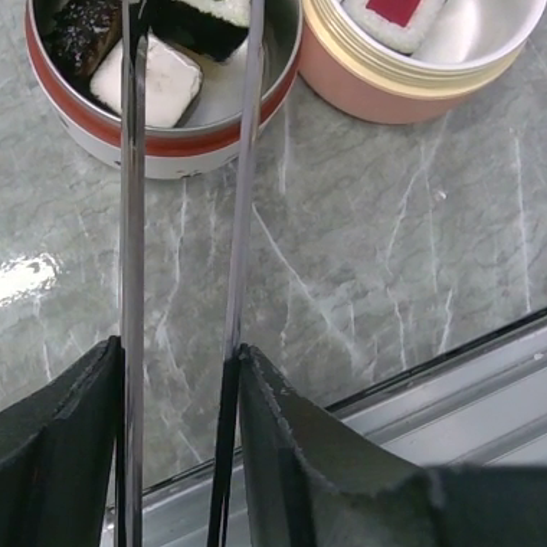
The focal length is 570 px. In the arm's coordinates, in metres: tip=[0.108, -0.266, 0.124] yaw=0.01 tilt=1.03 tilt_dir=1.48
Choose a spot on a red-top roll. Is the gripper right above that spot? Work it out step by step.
Red-top roll: at (395, 0)
Spot straight below the gripper: (149, 359)
Gap right in the picture ≈ 0.104 m
Gap up in the picture ≈ 0.163 m
Picture right, in the arm's axes = (cos(yaw), sin(yaw)) = (cos(0.01), sin(0.01)) = (1.000, 0.010)
Picture up, in the arm's axes = (-sin(yaw), cos(yaw)) = (-0.010, 1.000)
Move = gap right × picture right + gap up × picture up = 0.104 × (1.000, 0.010) + 0.163 × (-0.010, 1.000) = (0.102, 0.164) m
Goal = tip + move = (0.108, -0.266) + (0.102, 0.164) = (0.210, -0.102) m
Length of the move = √(0.102² + 0.164²) = 0.193 m
Lined up (within 0.02 m)? 0.193 ≥ 0.02, so no
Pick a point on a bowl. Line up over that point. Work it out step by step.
Bowl: at (392, 77)
Spot straight below the gripper: (149, 359)
Gap right in the picture ≈ 0.098 m
Gap up in the picture ≈ 0.122 m
Picture right, in the arm's axes = (cos(yaw), sin(yaw)) = (cos(0.01), sin(0.01)) = (1.000, 0.010)
Picture up, in the arm's axes = (-sin(yaw), cos(yaw)) = (-0.010, 1.000)
Move = gap right × picture right + gap up × picture up = 0.098 × (1.000, 0.010) + 0.122 × (-0.010, 1.000) = (0.097, 0.123) m
Goal = tip + move = (0.108, -0.266) + (0.097, 0.123) = (0.205, -0.143) m
Length of the move = √(0.097² + 0.123²) = 0.157 m
Already lined up (within 0.02 m)? 0.157 ≥ 0.02, so no
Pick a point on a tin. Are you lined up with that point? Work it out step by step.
Tin: at (184, 146)
Spot straight below the gripper: (149, 359)
Gap right in the picture ≈ 0.009 m
Gap up in the picture ≈ 0.087 m
Picture right, in the arm's axes = (cos(yaw), sin(yaw)) = (cos(0.01), sin(0.01)) = (1.000, 0.010)
Picture up, in the arm's axes = (-sin(yaw), cos(yaw)) = (-0.010, 1.000)
Move = gap right × picture right + gap up × picture up = 0.009 × (1.000, 0.010) + 0.087 × (-0.010, 1.000) = (0.008, 0.087) m
Goal = tip + move = (0.108, -0.266) + (0.008, 0.087) = (0.116, -0.179) m
Length of the move = √(0.008² + 0.087²) = 0.087 m
Lined up (within 0.02 m)? 0.087 ≥ 0.02, so no
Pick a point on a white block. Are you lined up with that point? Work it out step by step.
White block: at (161, 85)
Spot straight below the gripper: (149, 359)
Gap right in the picture ≈ 0.000 m
Gap up in the picture ≈ 0.118 m
Picture right, in the arm's axes = (cos(yaw), sin(yaw)) = (cos(0.01), sin(0.01)) = (1.000, 0.010)
Picture up, in the arm's axes = (-sin(yaw), cos(yaw)) = (-0.010, 1.000)
Move = gap right × picture right + gap up × picture up = 0.000 × (1.000, 0.010) + 0.118 × (-0.010, 1.000) = (-0.001, 0.118) m
Goal = tip + move = (0.108, -0.266) + (-0.001, 0.118) = (0.107, -0.148) m
Length of the move = √((-0.001)² + 0.118²) = 0.118 m
Lined up (within 0.02 m)? 0.118 ≥ 0.02, so no
